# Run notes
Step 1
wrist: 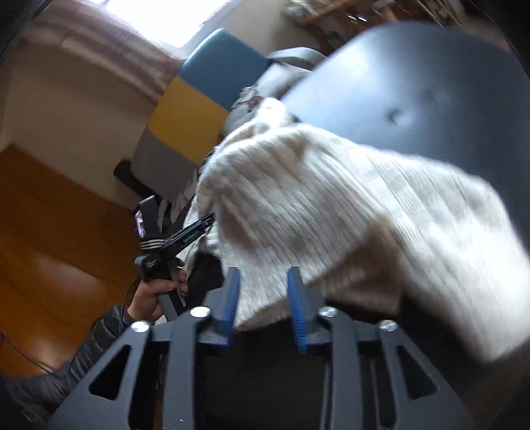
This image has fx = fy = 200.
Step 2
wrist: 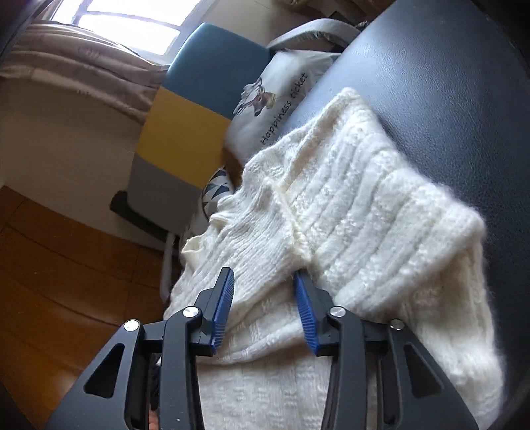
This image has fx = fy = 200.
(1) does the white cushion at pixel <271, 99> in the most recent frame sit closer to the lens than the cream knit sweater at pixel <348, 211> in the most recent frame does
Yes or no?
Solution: no
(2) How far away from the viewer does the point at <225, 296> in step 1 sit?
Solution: The depth is 86 mm.
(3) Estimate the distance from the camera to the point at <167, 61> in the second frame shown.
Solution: The depth is 769 mm.
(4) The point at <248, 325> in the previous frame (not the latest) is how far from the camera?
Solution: Somewhere near 183 mm.
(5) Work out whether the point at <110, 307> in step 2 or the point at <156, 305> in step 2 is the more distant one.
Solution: The more distant is the point at <156, 305> in step 2.
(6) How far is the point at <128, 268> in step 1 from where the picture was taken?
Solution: Looks like 1307 mm.
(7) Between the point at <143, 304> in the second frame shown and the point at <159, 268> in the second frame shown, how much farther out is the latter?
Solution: The gap is 280 mm.
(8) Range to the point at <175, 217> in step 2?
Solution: Close to 1089 mm.
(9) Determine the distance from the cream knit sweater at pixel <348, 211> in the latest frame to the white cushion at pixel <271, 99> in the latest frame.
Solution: Roughly 607 mm.
